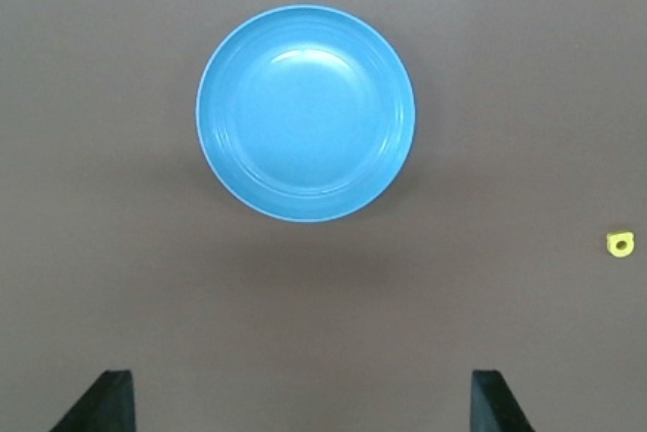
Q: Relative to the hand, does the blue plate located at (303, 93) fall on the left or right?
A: Left.
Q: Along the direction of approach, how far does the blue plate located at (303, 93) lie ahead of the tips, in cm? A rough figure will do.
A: 38 centimeters.
